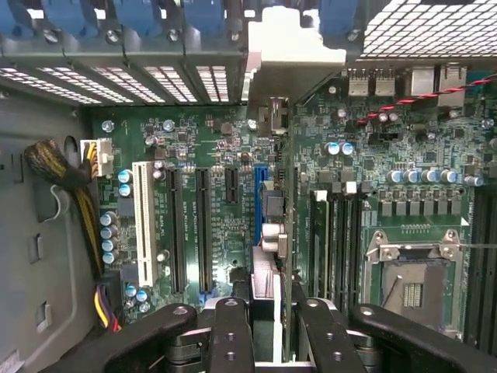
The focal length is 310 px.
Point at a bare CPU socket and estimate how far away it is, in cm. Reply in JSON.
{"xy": [411, 284], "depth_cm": 23.1}
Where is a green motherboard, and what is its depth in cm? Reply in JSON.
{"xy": [195, 148], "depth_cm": 21.5}
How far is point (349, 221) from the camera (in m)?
0.223
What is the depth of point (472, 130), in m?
0.221
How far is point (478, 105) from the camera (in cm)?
21.9
